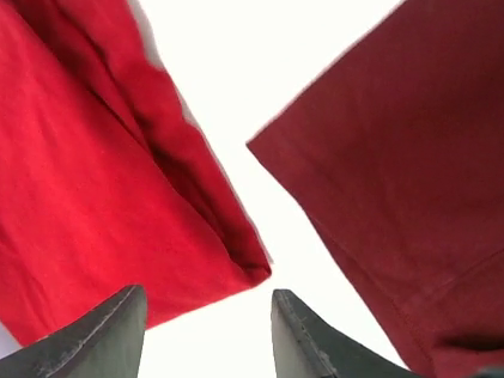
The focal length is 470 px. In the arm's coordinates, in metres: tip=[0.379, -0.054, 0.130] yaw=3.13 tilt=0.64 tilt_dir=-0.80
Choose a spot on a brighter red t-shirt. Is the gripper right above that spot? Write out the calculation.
Brighter red t-shirt: pixel (50, 187)
Spot straight below the gripper: (313, 197)
Error right in the image ≈ -0.152 m
Error up in the image ≈ -0.011 m (as if seen from straight overhead; perspective puts the point's pixel above the landing spot)
Image right, in the arm's axes = (cos(yaw), sin(yaw)) = (cos(3.13), sin(3.13)) = (-1.000, 0.012)
Image up, in the arm's axes = (-sin(yaw), cos(yaw)) = (-0.012, -1.000)
Move = error right · image right + error up · image up = -0.152 · (-1.000, 0.012) + (-0.011) · (-0.012, -1.000) = (0.152, 0.009) m
New position = tip + move = (0.379, -0.054) + (0.152, 0.009) = (0.531, -0.045) m
Distance to move = √(0.152² + 0.009²) = 0.152 m
Lined up (within 0.02 m)? 0.152 ≥ 0.02, so no
